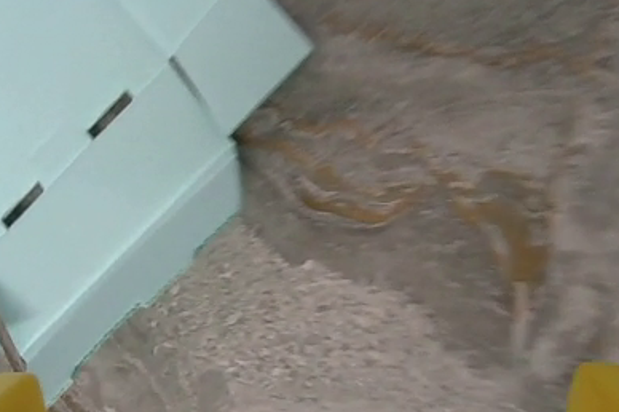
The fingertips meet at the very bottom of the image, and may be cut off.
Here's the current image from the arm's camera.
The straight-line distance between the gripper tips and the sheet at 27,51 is 189 mm.
